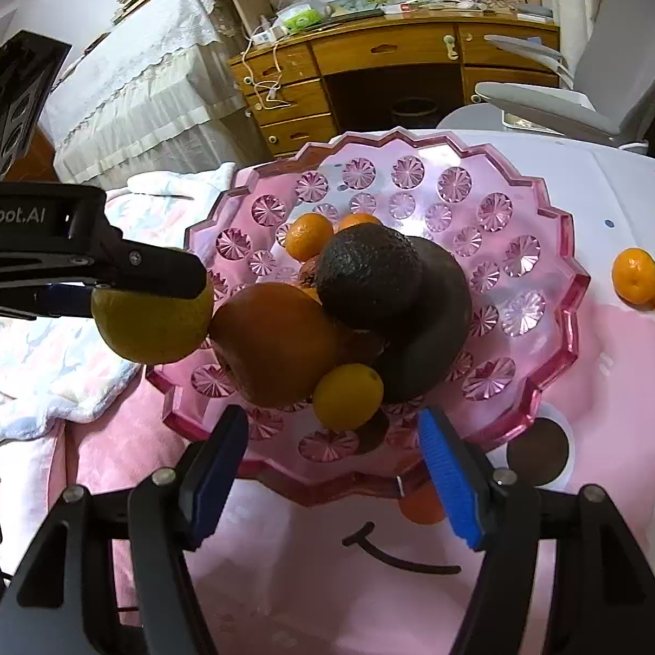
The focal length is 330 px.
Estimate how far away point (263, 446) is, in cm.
15.2
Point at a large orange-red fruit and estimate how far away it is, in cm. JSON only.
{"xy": [272, 341], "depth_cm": 15.6}
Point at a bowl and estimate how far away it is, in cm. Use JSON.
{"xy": [565, 287], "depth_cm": 13.4}
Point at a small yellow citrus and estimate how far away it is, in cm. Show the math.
Pixel: (348, 395)
Endpoints: (317, 417), (379, 376)
Size in pixels = sqrt((379 - 317)**2 + (417 - 376)**2) = 74 px
Physical size ~ 3.6 cm
Depth = focal length * physical size / size in pixels = 330 * 3.6 / 74 = 16.1 cm
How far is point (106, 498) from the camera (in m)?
0.065
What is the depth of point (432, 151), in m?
0.230
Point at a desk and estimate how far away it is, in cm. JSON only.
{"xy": [386, 65], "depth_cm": 85.0}
